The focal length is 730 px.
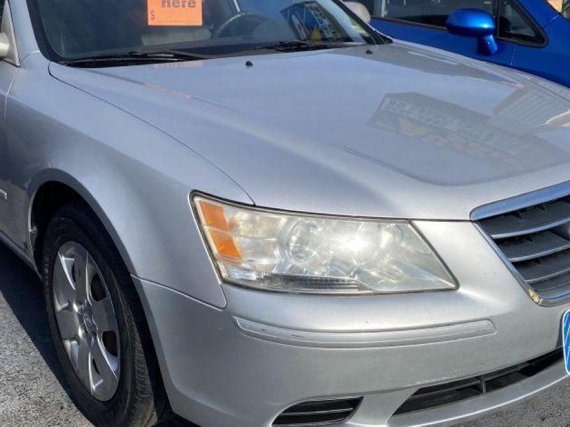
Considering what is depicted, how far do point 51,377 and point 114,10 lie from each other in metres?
1.40

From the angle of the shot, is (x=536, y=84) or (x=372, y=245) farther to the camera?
(x=536, y=84)

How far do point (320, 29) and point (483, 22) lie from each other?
40.7 inches

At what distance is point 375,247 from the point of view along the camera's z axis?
177 cm

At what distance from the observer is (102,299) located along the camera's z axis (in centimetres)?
217

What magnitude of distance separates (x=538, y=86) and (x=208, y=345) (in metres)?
1.70

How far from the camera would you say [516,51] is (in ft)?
12.7

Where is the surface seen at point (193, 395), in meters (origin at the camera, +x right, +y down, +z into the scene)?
(-0.23, 0.46, 1.88)

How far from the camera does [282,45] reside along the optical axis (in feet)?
9.69

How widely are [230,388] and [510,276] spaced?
2.42 ft

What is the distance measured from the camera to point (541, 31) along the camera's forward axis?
3797 mm

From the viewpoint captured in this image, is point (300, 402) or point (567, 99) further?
point (567, 99)

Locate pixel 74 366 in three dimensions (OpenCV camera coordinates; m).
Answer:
(-0.69, 0.50, 2.40)

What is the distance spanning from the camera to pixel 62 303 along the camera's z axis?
7.92 feet

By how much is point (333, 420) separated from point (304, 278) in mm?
373

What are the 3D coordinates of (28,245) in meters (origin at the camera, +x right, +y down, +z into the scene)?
(-0.91, 0.11, 2.59)

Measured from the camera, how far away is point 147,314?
1.90 meters

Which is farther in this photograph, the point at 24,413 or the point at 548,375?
the point at 24,413

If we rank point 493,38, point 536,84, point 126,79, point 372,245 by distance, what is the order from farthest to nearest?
point 493,38 → point 536,84 → point 126,79 → point 372,245

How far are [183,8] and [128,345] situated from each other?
1.53m

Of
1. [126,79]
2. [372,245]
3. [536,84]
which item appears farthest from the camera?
[536,84]

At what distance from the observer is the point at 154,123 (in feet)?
6.66

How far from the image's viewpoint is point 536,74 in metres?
3.79
